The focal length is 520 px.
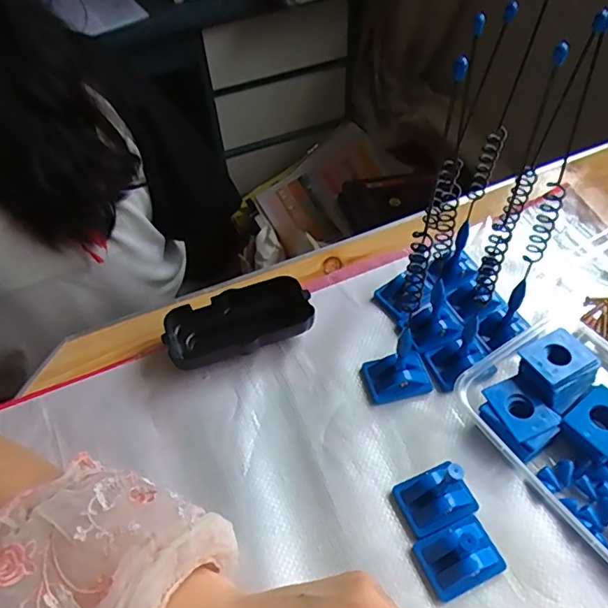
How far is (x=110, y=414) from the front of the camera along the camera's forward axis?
0.382m

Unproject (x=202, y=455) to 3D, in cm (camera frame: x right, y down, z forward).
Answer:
(-6.9, 10.2, 35.5)

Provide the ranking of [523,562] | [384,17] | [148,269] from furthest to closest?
[384,17] → [148,269] → [523,562]

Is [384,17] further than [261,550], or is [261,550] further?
[384,17]

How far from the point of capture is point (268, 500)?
0.332 meters

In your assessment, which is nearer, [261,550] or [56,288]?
[261,550]

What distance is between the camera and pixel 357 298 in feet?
1.432

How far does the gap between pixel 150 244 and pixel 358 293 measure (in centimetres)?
42.6

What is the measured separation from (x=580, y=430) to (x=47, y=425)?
36.3cm

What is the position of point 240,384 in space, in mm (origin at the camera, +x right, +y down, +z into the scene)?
(-47, 59, 388)

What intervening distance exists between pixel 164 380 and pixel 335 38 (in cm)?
97.0

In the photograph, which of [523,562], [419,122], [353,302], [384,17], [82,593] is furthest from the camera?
[419,122]

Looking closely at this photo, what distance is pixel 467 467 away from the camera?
344 mm

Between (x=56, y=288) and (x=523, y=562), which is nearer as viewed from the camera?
(x=523, y=562)

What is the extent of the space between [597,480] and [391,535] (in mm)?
137

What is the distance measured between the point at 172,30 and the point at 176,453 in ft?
2.806

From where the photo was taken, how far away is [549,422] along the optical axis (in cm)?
33.5

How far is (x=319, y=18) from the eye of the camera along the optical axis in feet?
3.492

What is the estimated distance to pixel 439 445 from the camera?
0.354 metres

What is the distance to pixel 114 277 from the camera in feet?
2.349

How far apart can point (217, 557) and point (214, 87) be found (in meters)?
0.977

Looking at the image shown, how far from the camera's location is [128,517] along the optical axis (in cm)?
25.8

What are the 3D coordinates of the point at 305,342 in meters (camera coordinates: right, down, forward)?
(0.001, 0.030, 0.410)
